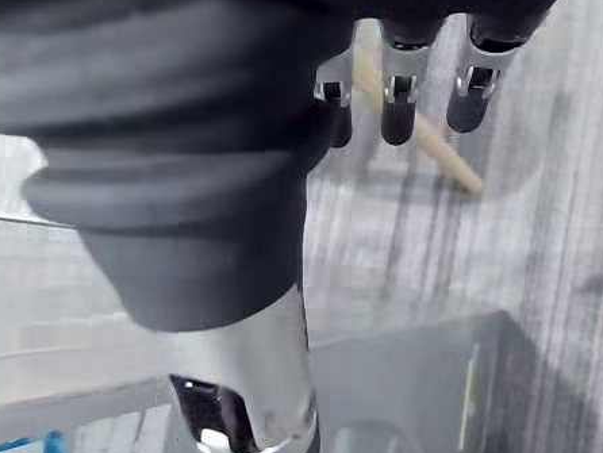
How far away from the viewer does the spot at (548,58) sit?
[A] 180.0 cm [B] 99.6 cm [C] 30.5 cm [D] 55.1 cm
[D]
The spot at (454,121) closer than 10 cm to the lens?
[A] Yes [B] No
[B]
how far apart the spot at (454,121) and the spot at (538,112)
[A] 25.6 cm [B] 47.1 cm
[B]
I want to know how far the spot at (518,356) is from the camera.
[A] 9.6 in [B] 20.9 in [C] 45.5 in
[B]
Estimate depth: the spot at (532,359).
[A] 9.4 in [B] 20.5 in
[B]
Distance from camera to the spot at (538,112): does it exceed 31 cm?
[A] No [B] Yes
[B]
